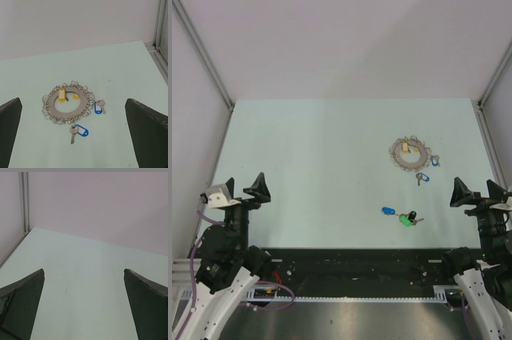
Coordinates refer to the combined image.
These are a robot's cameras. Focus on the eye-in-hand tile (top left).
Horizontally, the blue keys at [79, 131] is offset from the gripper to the right.
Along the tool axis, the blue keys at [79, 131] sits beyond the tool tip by 12 centimeters.
